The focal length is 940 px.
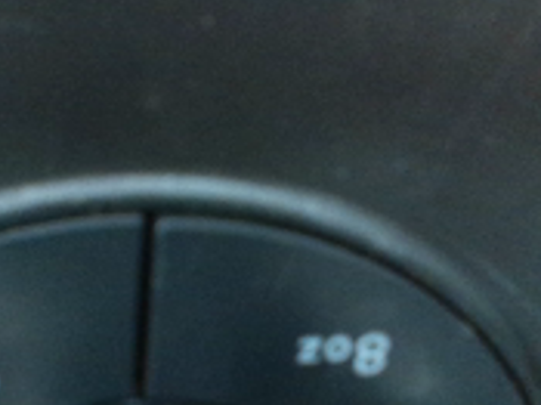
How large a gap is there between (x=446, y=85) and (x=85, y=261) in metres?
0.02

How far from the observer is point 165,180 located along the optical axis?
55mm

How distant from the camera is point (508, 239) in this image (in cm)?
6.2

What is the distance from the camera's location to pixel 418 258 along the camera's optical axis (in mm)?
61

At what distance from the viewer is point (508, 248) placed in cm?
6.3

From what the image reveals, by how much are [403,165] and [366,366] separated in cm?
1.4

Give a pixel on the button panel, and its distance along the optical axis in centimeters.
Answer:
[156, 357], 5.8 centimeters

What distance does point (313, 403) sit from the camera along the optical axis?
63mm

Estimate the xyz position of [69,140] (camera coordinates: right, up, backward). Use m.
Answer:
(-0.011, 0.003, -0.052)

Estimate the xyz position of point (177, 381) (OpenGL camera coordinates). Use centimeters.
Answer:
(-0.6, -1.1, -6.0)

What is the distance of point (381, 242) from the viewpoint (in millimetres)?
60

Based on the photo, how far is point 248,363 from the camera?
60mm

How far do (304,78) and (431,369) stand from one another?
0.075 ft

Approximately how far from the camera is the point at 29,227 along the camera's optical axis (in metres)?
0.05
